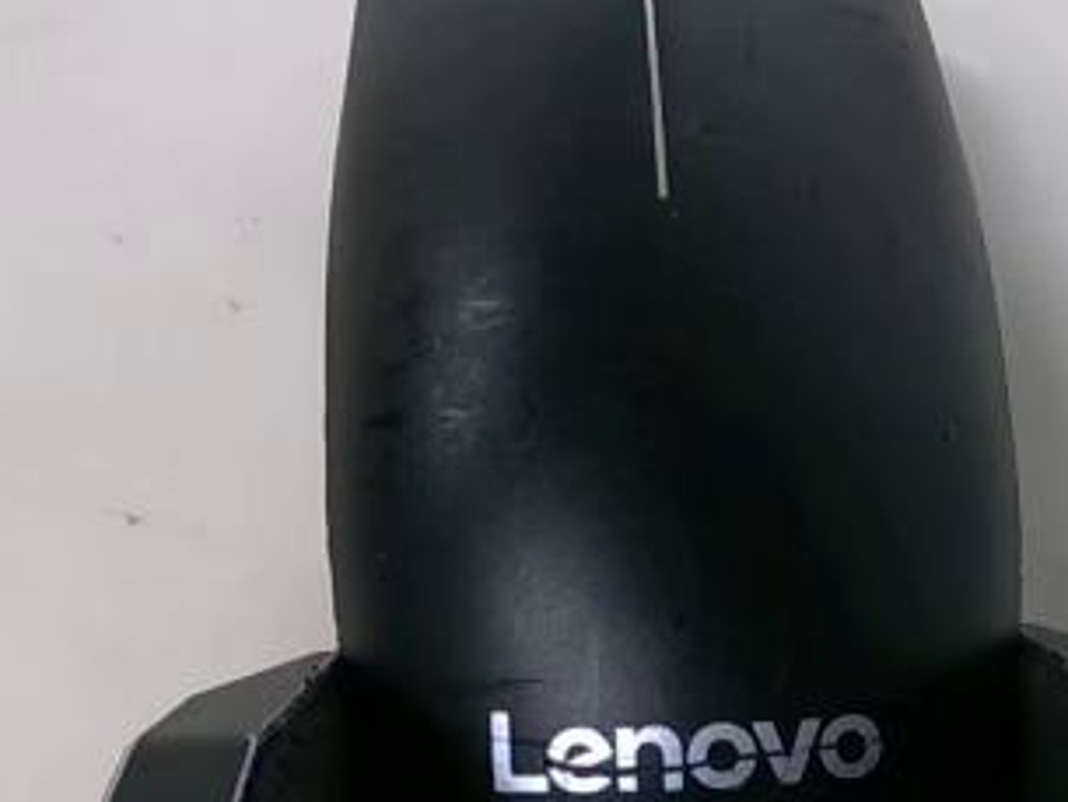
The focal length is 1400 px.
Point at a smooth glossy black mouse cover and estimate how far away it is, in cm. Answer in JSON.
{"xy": [670, 450], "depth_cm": 9.2}
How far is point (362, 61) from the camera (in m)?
0.123
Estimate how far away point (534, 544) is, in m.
0.092
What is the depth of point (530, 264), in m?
0.100
